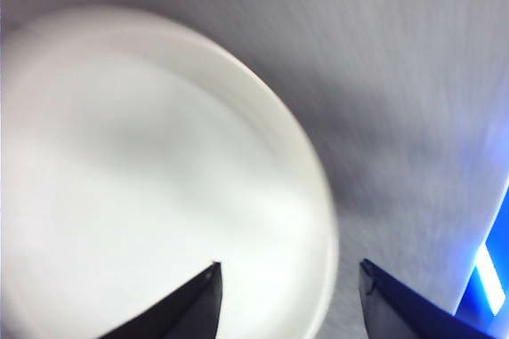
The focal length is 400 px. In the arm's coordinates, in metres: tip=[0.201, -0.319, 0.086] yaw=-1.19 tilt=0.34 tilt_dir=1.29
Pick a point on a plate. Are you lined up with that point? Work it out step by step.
Plate: pixel (155, 163)
Going straight down, the gripper lands at: (327, 227)
Offset right in the picture ≈ -0.091 m
Offset up in the picture ≈ 0.030 m
Picture right, in the arm's axes = (cos(yaw), sin(yaw)) = (cos(-1.19), sin(-1.19)) = (0.372, -0.928)
Picture up, in the arm's axes = (-sin(yaw), cos(yaw)) = (0.928, 0.372)
Move = offset right * picture right + offset up * picture up = -0.091 * (0.372, -0.928) + 0.030 * (0.928, 0.372) = (-0.006, 0.096) m
New position = tip + move = (0.201, -0.319) + (-0.006, 0.096) = (0.195, -0.223) m
Distance to move = sqrt((-0.006)^2 + 0.096^2) = 0.096 m
Lined up (within 0.02 m)? 0.096 >= 0.02, so no
